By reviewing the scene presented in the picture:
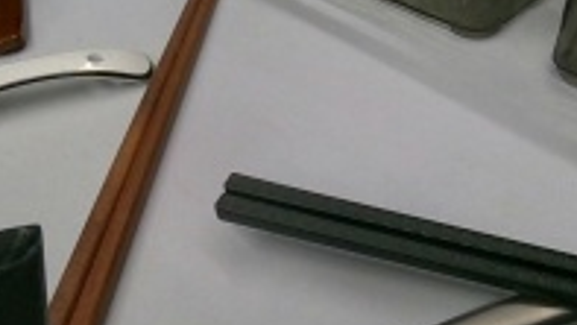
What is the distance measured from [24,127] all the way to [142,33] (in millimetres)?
66

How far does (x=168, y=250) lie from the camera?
18.3 cm

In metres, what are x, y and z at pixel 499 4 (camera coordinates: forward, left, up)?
(0.231, -0.075, 0.056)

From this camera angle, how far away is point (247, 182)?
17.7 cm

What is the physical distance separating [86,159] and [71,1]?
0.115 m

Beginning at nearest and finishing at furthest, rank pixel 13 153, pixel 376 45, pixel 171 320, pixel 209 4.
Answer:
pixel 171 320 < pixel 13 153 < pixel 376 45 < pixel 209 4

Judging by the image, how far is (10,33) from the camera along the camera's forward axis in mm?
269

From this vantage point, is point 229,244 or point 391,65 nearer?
point 229,244

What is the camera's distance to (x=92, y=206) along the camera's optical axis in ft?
0.626

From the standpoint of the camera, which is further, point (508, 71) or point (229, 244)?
point (508, 71)

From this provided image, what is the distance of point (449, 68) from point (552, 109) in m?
0.038

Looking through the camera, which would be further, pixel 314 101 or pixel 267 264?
pixel 314 101

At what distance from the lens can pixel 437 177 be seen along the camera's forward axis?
0.192m

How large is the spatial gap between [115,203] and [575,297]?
0.128 m

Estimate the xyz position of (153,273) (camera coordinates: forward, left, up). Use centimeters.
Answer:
(17.8, 3.8, -3.2)

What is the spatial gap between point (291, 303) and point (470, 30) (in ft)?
0.426

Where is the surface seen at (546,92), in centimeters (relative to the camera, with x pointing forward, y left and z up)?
(21.4, -8.5, 2.3)

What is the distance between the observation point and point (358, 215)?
168 mm

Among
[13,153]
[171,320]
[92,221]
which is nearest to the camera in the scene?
[171,320]

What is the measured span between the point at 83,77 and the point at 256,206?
11.5 centimetres

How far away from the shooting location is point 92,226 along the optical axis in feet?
0.605

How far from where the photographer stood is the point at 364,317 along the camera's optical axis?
16.0 cm

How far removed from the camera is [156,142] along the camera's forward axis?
21.1 centimetres
